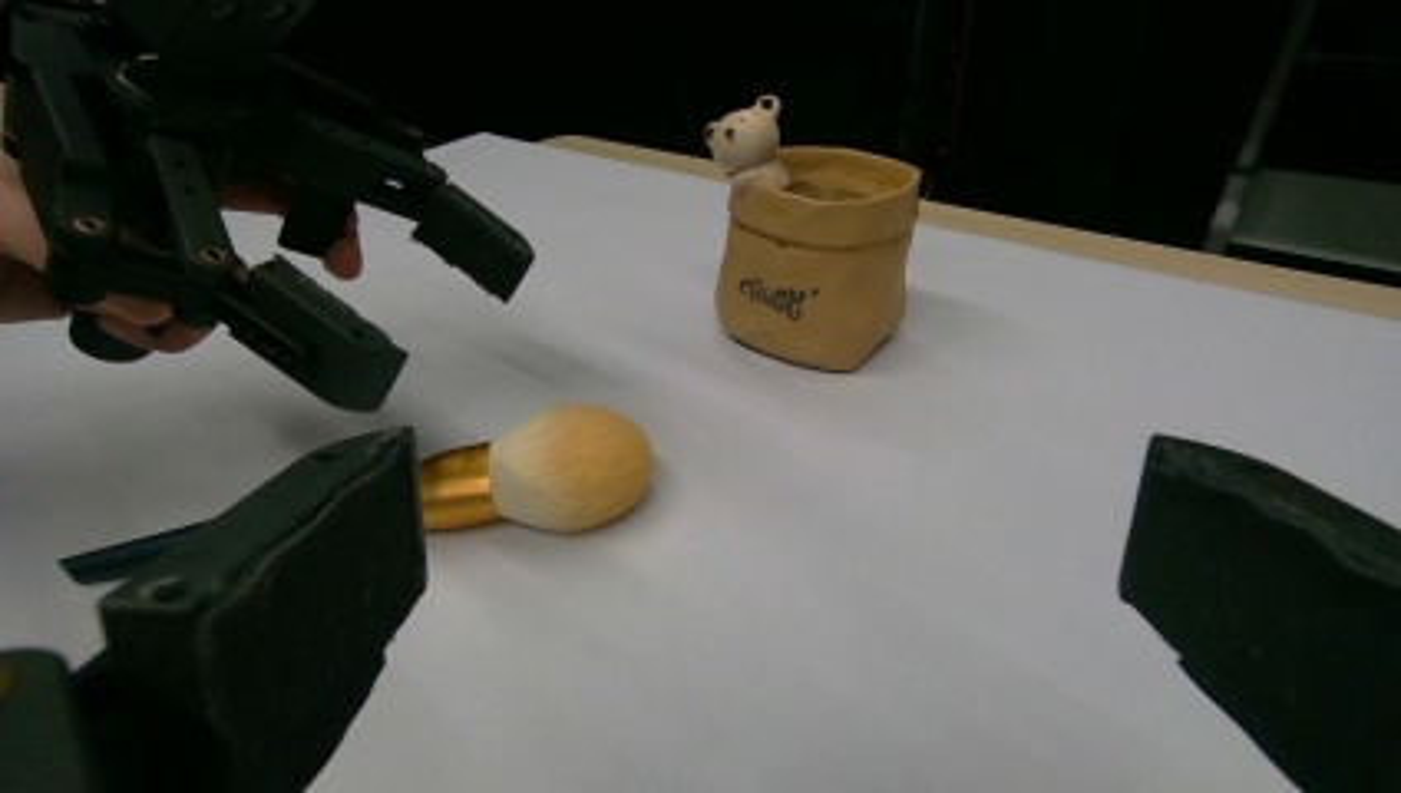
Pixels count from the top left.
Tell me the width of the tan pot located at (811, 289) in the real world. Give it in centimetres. Around 7.3 centimetres, I'd say.
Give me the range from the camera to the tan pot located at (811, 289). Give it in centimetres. I'd estimate 29.0 centimetres.
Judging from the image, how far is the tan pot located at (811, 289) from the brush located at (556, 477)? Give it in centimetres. Around 13.0 centimetres.
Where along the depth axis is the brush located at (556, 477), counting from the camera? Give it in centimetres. I'd estimate 22.6 centimetres.
